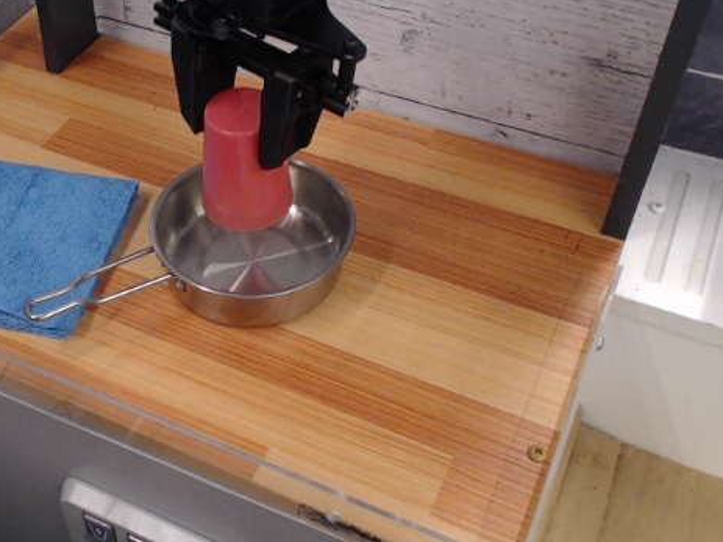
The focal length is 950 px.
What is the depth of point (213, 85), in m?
0.42
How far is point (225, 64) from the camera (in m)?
0.42
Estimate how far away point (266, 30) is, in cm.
36.7
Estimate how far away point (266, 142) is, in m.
0.40
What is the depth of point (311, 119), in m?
0.41
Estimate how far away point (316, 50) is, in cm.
36.0
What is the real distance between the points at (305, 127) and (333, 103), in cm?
3.8
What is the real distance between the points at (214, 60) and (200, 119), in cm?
2.7
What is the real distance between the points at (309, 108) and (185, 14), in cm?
6.6
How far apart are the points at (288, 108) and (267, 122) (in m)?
0.01
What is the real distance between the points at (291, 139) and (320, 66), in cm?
4.2
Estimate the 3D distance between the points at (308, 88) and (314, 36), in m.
0.02
